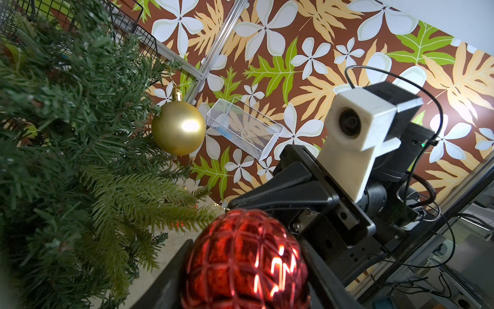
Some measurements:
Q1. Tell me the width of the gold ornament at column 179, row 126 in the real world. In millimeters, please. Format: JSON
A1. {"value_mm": 53}

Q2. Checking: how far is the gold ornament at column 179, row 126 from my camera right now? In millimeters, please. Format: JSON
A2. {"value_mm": 178}

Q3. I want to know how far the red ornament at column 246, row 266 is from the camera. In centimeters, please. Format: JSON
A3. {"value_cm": 6.0}

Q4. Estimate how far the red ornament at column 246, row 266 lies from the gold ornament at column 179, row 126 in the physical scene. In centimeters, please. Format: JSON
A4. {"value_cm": 15.0}

